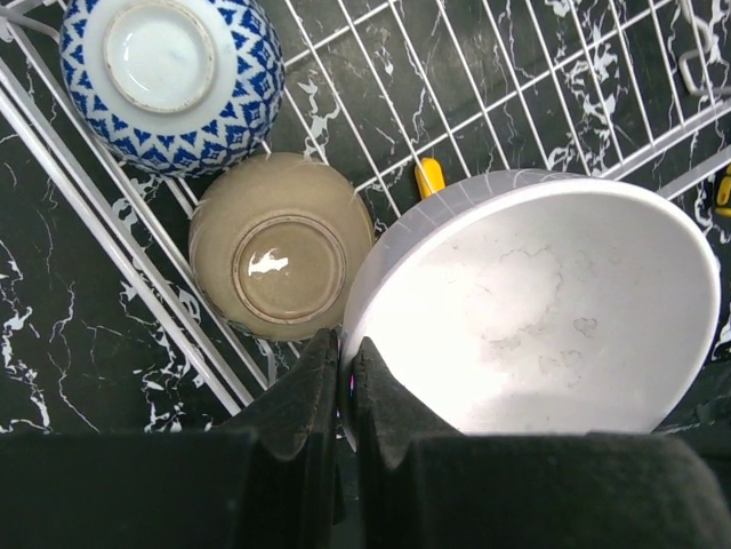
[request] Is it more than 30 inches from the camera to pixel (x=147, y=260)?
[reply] Nope.
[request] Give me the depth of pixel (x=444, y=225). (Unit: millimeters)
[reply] It's 119 millimeters away.
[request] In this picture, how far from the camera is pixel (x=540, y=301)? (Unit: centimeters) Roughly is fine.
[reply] Somewhere near 17 centimeters.
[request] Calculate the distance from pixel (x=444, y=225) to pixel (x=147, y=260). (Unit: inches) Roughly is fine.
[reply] I get 11 inches.
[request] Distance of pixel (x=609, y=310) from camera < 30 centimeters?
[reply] Yep.
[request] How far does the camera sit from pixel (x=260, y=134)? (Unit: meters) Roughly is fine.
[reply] Depth: 0.28 meters.
